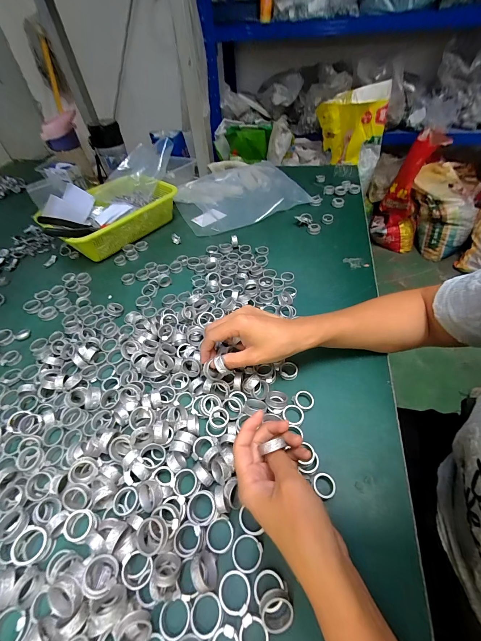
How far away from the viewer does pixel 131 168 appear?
27.83 inches

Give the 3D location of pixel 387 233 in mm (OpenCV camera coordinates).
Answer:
(899, -535, 1664)

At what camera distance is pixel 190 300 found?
0.45 metres

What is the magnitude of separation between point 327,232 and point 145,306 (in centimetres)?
40.3

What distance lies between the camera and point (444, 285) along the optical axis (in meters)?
0.34

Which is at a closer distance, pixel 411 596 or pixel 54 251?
pixel 411 596

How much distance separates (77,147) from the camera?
0.71m

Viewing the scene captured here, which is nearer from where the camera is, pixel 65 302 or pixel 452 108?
pixel 65 302

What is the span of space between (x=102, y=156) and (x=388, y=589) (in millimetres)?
906

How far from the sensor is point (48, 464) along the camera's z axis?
303 mm

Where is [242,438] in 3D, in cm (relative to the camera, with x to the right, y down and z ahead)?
(0.2, 11.0, 25.4)

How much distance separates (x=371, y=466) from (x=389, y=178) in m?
1.76

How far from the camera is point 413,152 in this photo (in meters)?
1.31

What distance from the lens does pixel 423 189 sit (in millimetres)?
1557

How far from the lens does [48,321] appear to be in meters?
0.47

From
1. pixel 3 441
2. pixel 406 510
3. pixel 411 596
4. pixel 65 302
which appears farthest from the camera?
pixel 65 302

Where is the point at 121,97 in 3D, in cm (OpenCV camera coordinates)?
(-93.5, -174.4, 212.5)

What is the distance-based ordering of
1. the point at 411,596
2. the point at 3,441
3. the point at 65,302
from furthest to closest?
1. the point at 65,302
2. the point at 3,441
3. the point at 411,596

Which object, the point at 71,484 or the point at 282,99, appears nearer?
the point at 71,484

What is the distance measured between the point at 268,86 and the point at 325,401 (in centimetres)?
211.2

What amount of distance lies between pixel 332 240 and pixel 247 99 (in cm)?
178.4

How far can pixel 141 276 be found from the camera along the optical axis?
20.59 inches

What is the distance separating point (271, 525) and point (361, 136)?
66.04 inches
